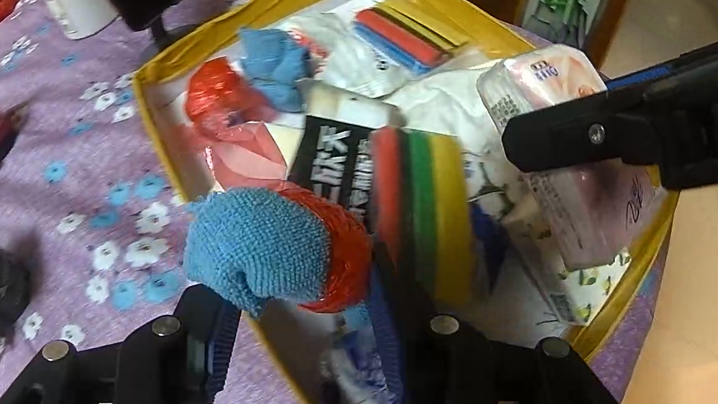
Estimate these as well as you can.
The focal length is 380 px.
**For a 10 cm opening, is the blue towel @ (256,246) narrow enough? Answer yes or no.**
Yes

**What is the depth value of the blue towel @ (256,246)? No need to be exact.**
Estimated at 9 cm.

